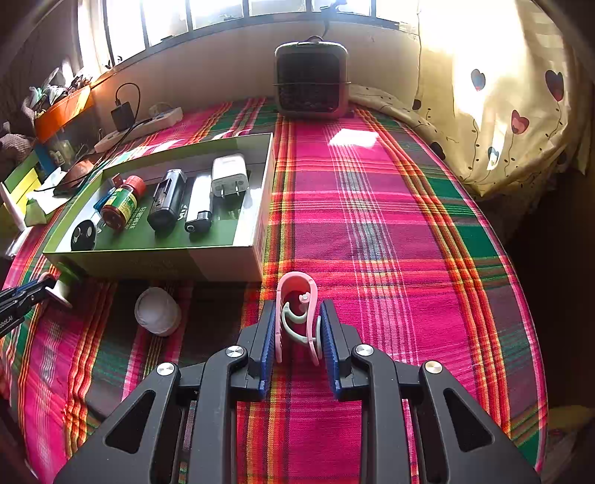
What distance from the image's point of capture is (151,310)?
113 mm

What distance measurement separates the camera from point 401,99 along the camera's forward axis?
41.4 cm

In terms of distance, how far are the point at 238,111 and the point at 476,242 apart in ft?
1.47

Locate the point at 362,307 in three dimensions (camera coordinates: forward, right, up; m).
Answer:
(0.129, 0.040, -0.034)

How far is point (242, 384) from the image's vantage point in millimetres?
67

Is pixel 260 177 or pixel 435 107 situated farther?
pixel 435 107

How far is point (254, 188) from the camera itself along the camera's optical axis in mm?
204

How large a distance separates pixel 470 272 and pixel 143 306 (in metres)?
0.23

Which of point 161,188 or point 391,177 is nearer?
point 161,188

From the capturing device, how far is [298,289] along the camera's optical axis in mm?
127

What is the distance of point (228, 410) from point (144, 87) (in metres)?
0.70

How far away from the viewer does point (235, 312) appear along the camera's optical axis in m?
0.13

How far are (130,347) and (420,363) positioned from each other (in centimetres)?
18.1

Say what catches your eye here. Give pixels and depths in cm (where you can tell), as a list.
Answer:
- heart-print curtain (513, 111)
- white cap (157, 311): 11.3 cm
- small dark fan heater (311, 80): 27.0 cm
- pink clip (297, 283): 12.4 cm
- white charger (228, 174): 18.6 cm

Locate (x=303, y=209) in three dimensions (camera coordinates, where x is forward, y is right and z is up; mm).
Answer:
(185, 6, 33)

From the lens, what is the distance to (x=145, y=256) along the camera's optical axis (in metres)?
0.12

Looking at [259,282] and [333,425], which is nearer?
[333,425]

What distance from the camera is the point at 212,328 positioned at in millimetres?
125
